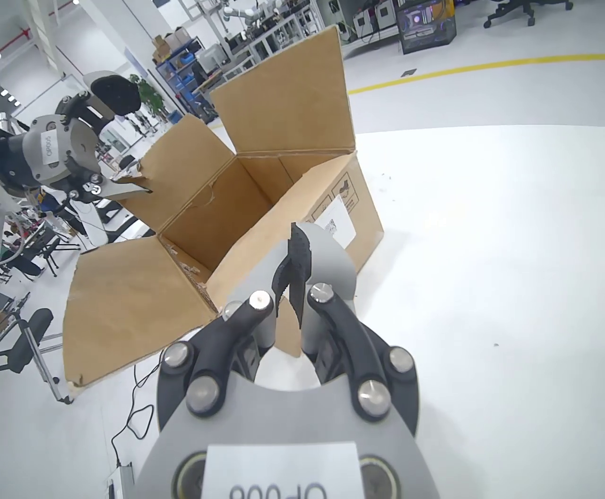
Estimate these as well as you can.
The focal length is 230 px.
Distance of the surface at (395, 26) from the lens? Roughly 2.418 m.
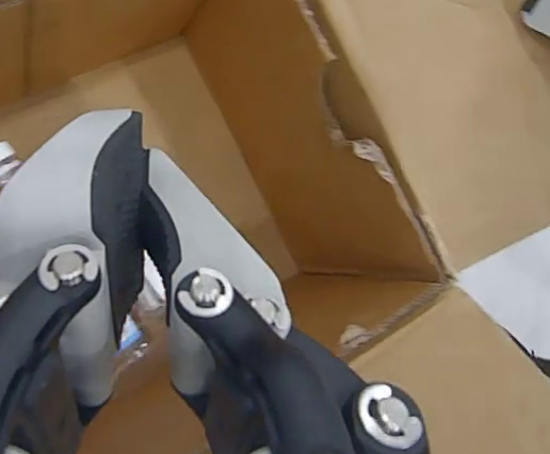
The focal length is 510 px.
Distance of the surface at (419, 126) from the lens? Roughly 0.309 m.
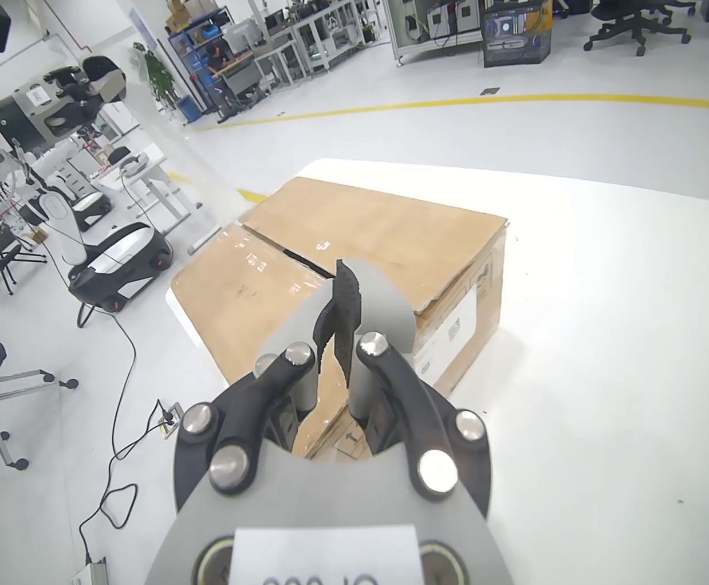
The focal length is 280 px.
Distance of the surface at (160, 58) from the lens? Roughly 4.427 m.
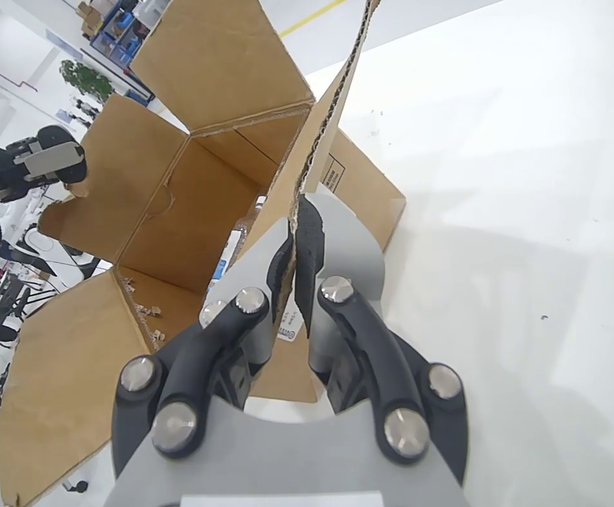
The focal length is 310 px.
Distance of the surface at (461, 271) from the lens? Roughly 0.272 m.
